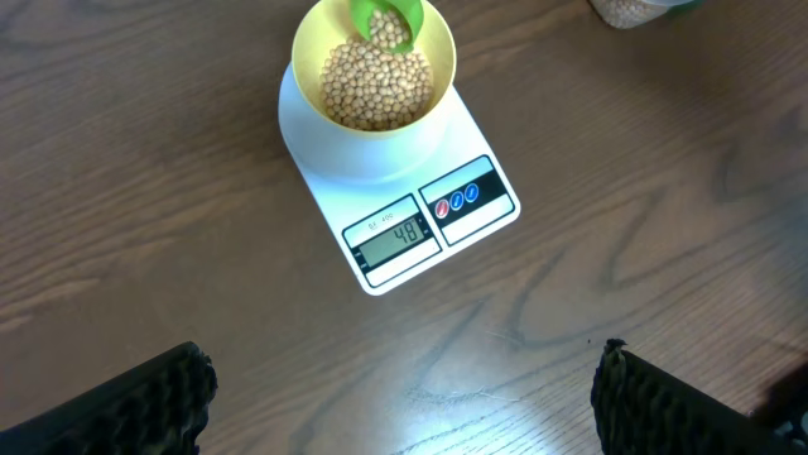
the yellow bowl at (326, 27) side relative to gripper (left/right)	left
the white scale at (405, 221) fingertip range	25.0 centimeters
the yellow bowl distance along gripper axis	28.5 centimeters
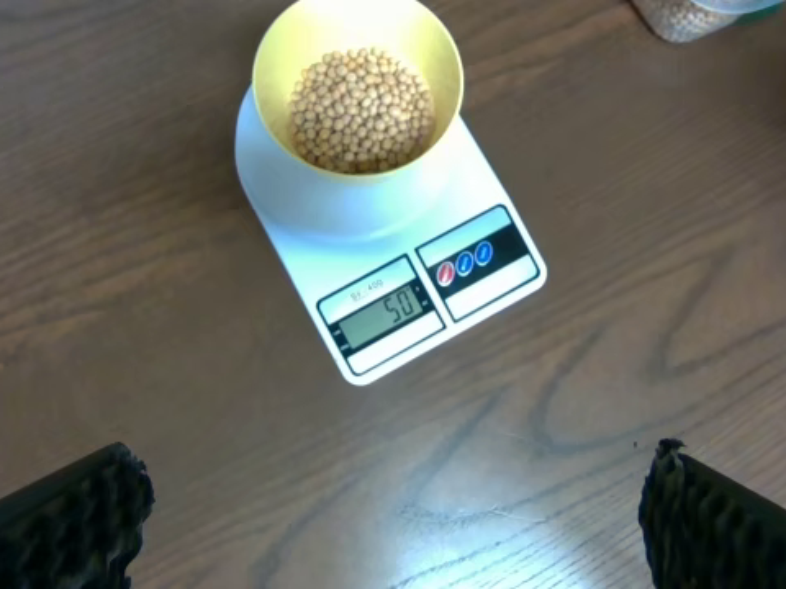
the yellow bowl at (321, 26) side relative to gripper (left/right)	left
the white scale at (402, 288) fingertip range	25.2 centimeters
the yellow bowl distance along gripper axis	29.2 centimeters
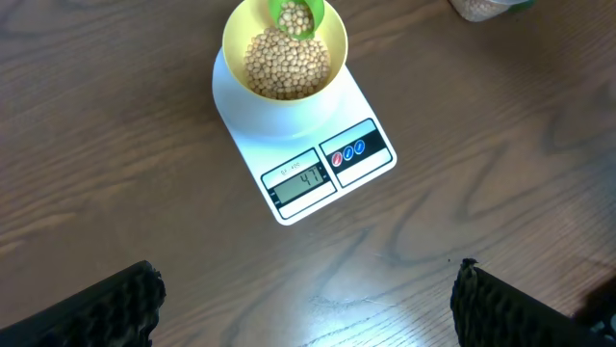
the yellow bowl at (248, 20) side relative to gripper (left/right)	left
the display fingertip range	24.8 centimeters
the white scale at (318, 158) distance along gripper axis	24.5 centimeters
